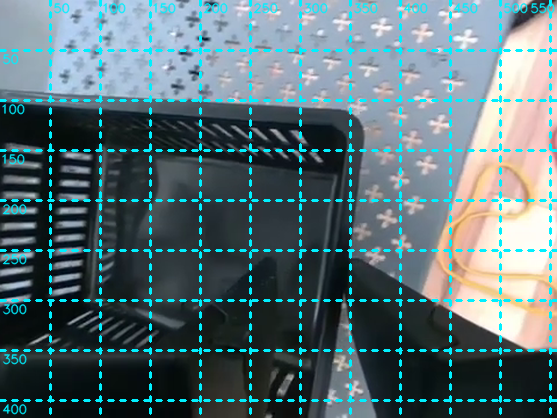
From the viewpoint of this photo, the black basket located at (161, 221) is 7.3 in away.
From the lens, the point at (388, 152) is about 5.9 in away.
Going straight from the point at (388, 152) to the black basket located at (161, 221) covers 4.4 in.
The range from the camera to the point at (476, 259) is 10.3 in.
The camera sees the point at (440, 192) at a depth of 5.7 in.
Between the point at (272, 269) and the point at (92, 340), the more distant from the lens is the point at (92, 340).
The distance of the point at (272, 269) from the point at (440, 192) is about 3.2 in.
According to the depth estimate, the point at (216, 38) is 6.8 in from the camera.
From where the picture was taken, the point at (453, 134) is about 5.6 in away.
